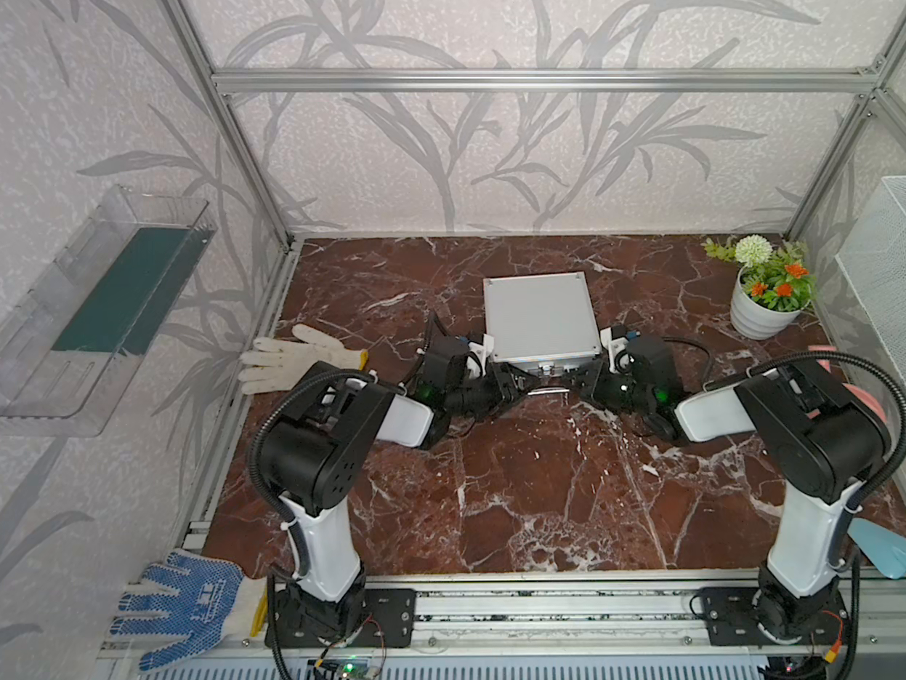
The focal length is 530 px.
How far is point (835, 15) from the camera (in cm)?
90.0
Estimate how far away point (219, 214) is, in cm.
103.2
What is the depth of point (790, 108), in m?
1.036
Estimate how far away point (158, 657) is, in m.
0.719
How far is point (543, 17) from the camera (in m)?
0.902
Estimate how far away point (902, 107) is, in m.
0.928
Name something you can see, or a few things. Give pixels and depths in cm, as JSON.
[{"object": "green circuit board", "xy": [358, 670], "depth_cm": 71.2}, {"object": "potted artificial flower plant", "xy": [774, 286], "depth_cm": 94.2}, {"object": "blue dotted work glove", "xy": [195, 601], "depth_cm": 76.5}]
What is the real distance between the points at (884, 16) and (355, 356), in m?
1.100
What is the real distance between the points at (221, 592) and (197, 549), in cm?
8.7
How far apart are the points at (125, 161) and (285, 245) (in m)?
0.472
